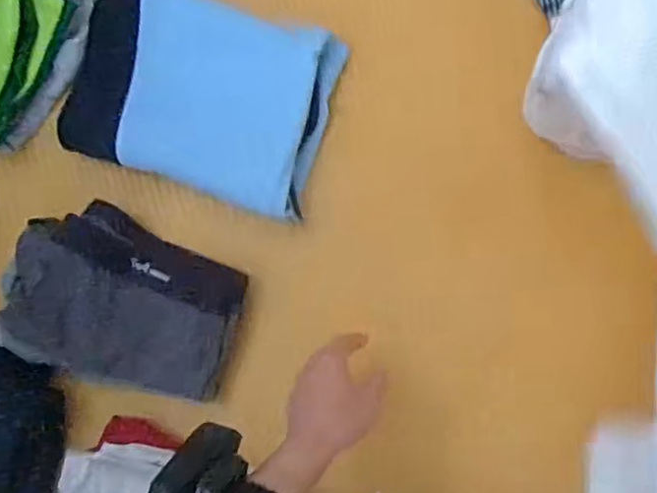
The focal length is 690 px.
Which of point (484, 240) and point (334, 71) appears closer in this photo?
point (484, 240)

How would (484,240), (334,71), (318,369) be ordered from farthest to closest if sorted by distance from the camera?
(334,71) > (484,240) > (318,369)

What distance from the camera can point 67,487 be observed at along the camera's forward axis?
597mm

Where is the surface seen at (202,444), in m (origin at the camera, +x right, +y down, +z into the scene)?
(-0.082, 0.129, 0.441)

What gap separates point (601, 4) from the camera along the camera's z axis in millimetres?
484

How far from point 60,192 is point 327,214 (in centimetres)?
27.5

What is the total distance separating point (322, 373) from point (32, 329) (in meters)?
0.331

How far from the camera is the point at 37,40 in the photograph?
73.5cm

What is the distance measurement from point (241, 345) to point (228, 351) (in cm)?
1.4

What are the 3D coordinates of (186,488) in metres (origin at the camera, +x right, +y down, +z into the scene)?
(-0.089, 0.153, 0.425)

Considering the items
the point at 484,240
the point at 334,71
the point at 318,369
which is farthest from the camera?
the point at 334,71

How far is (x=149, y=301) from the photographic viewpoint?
68.8 cm

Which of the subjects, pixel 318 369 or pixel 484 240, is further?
pixel 484 240

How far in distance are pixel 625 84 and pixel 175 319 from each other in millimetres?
447

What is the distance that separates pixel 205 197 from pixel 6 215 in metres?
0.219

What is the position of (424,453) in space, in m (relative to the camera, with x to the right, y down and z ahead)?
(0.092, 0.200, 0.654)

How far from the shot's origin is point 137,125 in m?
0.700

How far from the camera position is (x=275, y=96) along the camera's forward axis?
677mm

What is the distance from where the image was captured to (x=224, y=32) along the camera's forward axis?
0.687 metres

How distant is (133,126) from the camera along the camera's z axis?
701 mm

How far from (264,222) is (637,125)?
0.347 metres

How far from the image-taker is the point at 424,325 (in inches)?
24.98
